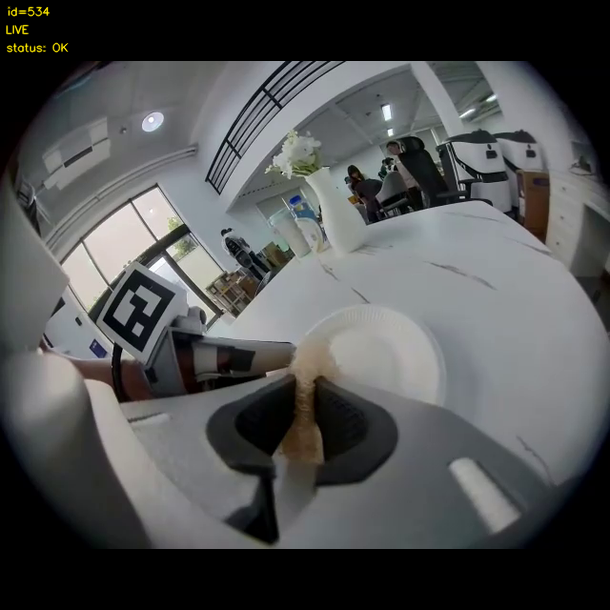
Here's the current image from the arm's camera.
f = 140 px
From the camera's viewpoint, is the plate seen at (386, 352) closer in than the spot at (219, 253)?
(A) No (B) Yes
(B)
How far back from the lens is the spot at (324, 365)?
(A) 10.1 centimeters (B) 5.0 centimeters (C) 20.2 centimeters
(A)
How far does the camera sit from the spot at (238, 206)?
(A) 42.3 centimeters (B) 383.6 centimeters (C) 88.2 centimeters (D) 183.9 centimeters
(B)
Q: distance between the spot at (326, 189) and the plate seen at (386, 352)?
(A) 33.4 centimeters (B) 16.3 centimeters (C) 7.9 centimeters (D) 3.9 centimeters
(A)
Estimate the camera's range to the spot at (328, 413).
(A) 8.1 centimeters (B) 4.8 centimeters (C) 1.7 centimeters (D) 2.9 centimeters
(A)
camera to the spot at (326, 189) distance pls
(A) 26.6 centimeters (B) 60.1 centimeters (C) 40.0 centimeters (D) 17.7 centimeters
(A)
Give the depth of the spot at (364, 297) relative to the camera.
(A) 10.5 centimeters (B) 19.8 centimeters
(B)
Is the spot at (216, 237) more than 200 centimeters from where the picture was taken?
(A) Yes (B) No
(A)
